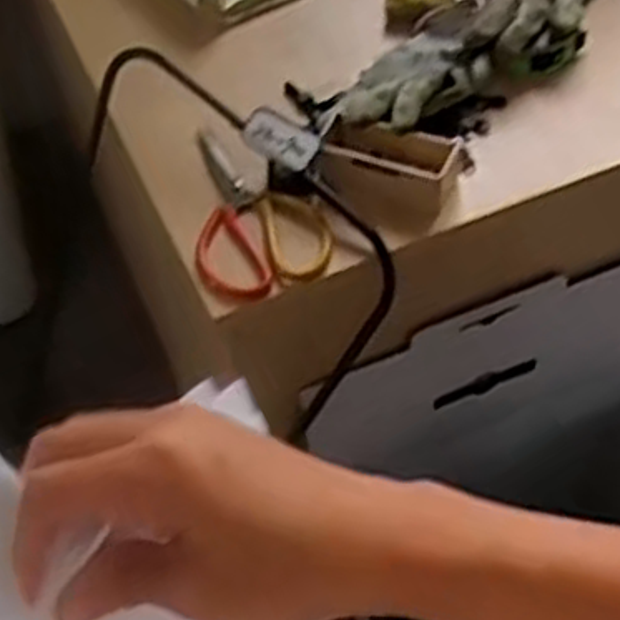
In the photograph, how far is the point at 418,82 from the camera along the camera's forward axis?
86.8cm

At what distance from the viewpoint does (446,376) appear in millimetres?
1027

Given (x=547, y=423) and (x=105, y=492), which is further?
(x=547, y=423)

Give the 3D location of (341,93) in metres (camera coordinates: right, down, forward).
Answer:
(0.027, -0.189, 0.945)

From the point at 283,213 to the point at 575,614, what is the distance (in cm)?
57.8

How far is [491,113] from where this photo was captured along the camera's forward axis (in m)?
0.927

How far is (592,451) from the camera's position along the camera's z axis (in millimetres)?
1136

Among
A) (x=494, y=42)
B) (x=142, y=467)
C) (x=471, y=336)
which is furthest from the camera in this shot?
(x=471, y=336)

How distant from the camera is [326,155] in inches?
33.98

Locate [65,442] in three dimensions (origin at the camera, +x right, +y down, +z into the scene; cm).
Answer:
(-7.2, 3.9, 31.4)

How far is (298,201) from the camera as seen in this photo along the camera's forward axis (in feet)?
2.839

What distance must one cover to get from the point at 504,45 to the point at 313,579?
0.700m

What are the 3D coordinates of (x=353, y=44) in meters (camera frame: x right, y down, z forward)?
(0.039, -0.244, 0.995)

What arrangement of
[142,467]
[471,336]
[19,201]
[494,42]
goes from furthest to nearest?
1. [19,201]
2. [471,336]
3. [494,42]
4. [142,467]

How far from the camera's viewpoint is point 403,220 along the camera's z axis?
85.8cm

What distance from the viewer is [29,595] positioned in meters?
0.315

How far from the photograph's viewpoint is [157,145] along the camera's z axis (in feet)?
3.035

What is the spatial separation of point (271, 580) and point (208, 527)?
2.6cm

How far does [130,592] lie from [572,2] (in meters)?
0.792

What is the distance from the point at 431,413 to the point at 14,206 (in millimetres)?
888

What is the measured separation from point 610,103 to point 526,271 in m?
0.160

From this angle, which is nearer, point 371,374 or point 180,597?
point 180,597

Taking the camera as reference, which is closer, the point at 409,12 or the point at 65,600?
the point at 65,600
